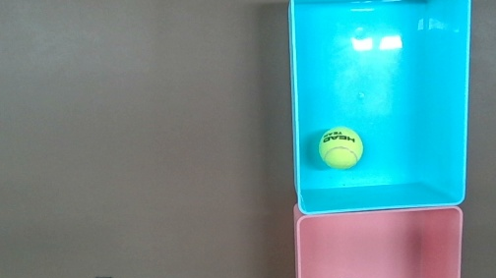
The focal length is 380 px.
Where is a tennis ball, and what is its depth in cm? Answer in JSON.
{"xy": [341, 143], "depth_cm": 57.1}
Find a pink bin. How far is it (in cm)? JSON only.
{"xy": [402, 252], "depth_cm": 65.6}
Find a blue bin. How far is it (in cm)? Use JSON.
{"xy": [380, 40], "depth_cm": 60.8}
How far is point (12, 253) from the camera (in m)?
0.627
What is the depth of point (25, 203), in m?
0.617
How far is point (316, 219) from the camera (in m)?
0.642
